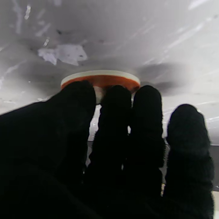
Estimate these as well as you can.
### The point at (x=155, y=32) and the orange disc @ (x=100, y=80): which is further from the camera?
the orange disc @ (x=100, y=80)

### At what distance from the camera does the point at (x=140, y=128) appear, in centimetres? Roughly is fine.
11 cm

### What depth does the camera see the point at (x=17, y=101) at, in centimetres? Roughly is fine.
15 cm

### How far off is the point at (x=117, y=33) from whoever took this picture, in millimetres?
66 mm

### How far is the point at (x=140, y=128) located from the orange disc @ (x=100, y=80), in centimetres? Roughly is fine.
4 cm

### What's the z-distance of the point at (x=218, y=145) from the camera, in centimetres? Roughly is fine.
34 cm

